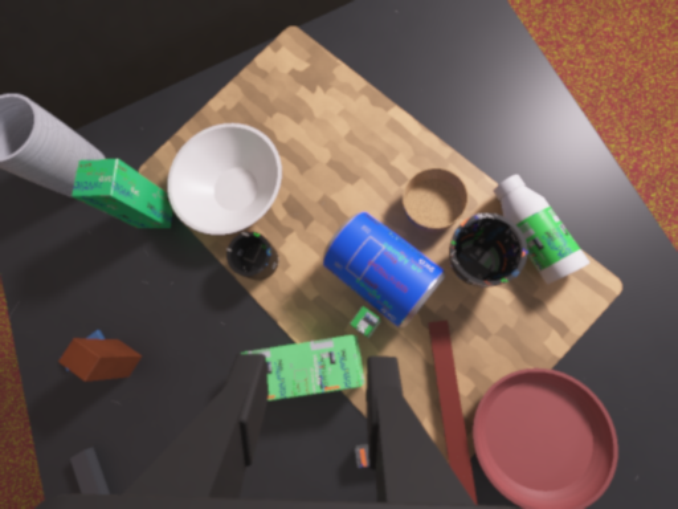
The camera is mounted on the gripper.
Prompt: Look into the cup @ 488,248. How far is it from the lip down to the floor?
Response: around 66 mm

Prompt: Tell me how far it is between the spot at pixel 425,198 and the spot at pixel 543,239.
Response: around 131 mm

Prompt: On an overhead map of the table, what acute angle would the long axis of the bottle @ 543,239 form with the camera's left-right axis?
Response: around 63°

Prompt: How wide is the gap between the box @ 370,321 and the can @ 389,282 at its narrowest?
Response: around 6 mm

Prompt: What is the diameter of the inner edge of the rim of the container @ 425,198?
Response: around 68 mm

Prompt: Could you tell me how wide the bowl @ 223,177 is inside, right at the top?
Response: around 129 mm

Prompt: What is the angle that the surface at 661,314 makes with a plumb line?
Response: around 90°

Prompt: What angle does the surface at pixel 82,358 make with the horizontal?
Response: around 0°

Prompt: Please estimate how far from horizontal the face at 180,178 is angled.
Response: around 49°

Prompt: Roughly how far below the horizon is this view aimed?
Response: around 75°

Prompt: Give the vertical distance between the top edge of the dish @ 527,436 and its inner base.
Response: around 16 mm

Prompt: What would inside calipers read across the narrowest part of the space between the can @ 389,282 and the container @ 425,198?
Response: around 27 mm

